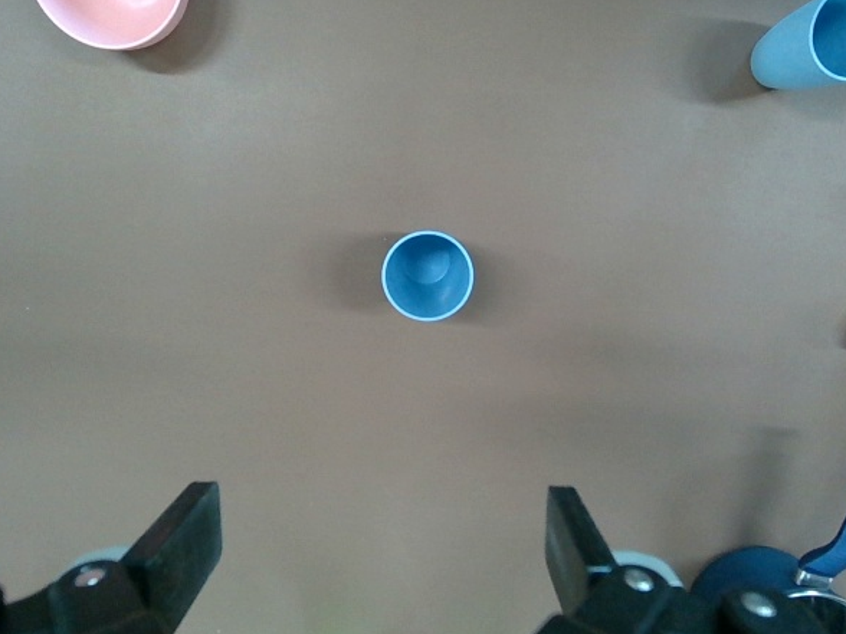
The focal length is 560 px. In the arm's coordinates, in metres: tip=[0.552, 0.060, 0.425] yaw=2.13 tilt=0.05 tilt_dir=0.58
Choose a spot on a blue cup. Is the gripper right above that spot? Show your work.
Blue cup: at (426, 276)
Where the gripper would land: (409, 297)
Error right in the image ~ 0.017 m
Error up in the image ~ 0.012 m
Image right, in the arm's axes = (cos(yaw), sin(yaw)) = (cos(2.13), sin(2.13)) = (-0.531, 0.848)
Image up, in the arm's axes = (-sin(yaw), cos(yaw)) = (-0.848, -0.531)
Move = error right * image right + error up * image up = 0.017 * (-0.531, 0.848) + 0.012 * (-0.848, -0.531) = (-0.019, 0.008) m
New position = tip + move = (0.552, 0.060) + (-0.019, 0.008) = (0.533, 0.068) m
Length of the move = sqrt((-0.019)**2 + 0.008**2) = 0.021 m
Lined up (within 0.02 m)? 0.021 >= 0.02, so no
